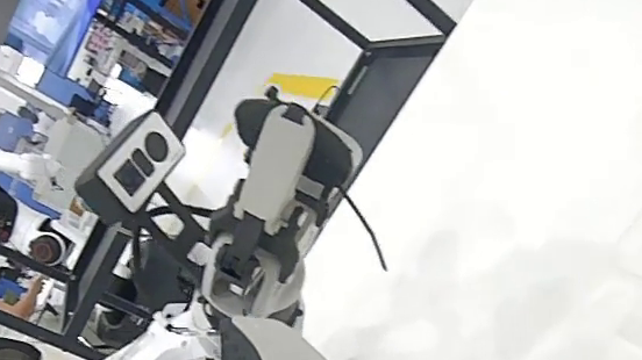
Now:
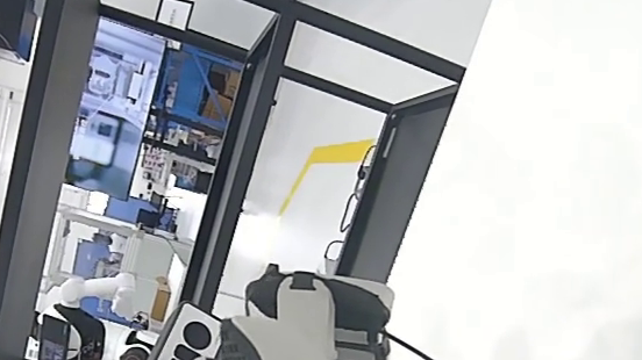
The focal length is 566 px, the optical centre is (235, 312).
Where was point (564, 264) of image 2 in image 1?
[520, 208]
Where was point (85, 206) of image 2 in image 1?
[16, 73]
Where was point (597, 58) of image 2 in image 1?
[598, 23]
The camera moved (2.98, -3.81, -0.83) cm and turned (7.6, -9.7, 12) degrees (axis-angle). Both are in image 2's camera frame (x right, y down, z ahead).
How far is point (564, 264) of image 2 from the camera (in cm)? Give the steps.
Same point in image 1: (520, 208)
Lens distortion: too large to triangulate
Depth by eye ≈ 36.9 cm
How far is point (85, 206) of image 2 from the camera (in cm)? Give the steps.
Same point in image 1: (16, 73)
Lens distortion: small
With the camera's turn undone = (16, 73) rotated by (-7.6, 9.7, -12) degrees = (93, 203)
Disparity in x = 93 - 85 = 8 px, too small to triangulate
Depth by eye ≈ 437.7 cm
